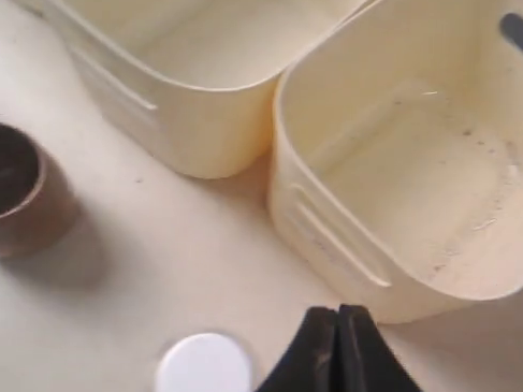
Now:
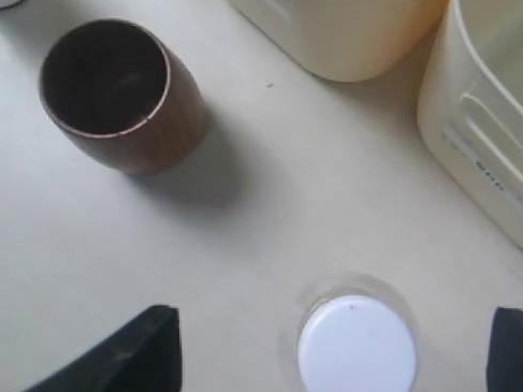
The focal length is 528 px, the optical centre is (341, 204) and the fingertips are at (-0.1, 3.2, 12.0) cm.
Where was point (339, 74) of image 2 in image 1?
[201, 173]
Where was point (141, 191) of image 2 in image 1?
[8, 275]
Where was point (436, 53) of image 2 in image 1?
[273, 155]
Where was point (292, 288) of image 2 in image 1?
[153, 345]
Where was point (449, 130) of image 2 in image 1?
[288, 215]
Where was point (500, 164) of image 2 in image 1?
[327, 240]
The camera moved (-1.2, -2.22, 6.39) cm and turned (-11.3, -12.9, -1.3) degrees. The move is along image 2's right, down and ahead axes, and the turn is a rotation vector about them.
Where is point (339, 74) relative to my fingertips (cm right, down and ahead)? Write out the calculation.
Same point in image 1: (201, 173)
Lens distortion: small
Corrected for the turn = (201, 173) rotated by (11.3, 12.9, 1.3) degrees = (323, 66)
Parallax in x = 323 − 339 = -16 px
Pixels from centre = 323 − 341 = -18 px
Depth = (focal length × move right − pixels from centre × move ahead) ÷ parallax = (528 × (-1.2) − (-18) × 6.39) ÷ (-16) = (-633.6 − (-115.02)) ÷ (-16) = -518.58 ÷ (-16) = 32.4 cm
Right of the camera = (x − centre x) × depth ÷ focal length = (339 − 341) × 32.4 ÷ 528 = -0.1 cm
Down from the camera = (y − centre y) × depth ÷ focal length = (74 − 204) × 32.4 ÷ 528 = -8.0 cm
From the fingertips = (right, down, depth) − fingertips = (-0.1, -8.0, 32.4) − (-0.1, 3.2, 12.0) = (0.0, -11.2, 20.4) cm
Between the fingers? no
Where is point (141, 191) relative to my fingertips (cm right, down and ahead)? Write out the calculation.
Same point in image 1: (8, 275)
Lens distortion: small
Corrected for the turn = (8, 275) rotated by (11.3, 12.9, 1.3) degrees = (157, 163)
Parallax in y = 163 − 191 = -28 px
Pixels from centre = 163 − 204 = -41 px
Depth = (focal length × move down − pixels from centre × move ahead) ÷ parallax = (528 × (-2.22) − (-41) × 6.39) ÷ (-28) = (-1172.16 − (-261.99)) ÷ (-28) = -910.17 ÷ (-28) = 32.5 cm
Right of the camera = (x − centre x) × depth ÷ focal length = (141 − 341) × 32.5 ÷ 528 = -12.3 cm
Down from the camera = (y − centre y) × depth ÷ focal length = (191 − 204) × 32.5 ÷ 528 = -0.8 cm
From the fingertips = (right, down, depth) − fingertips = (-12.3, -0.8, 32.5) − (-0.1, 3.2, 12.0) = (-12.2, -4.0, 20.5) cm
Between the fingers? no
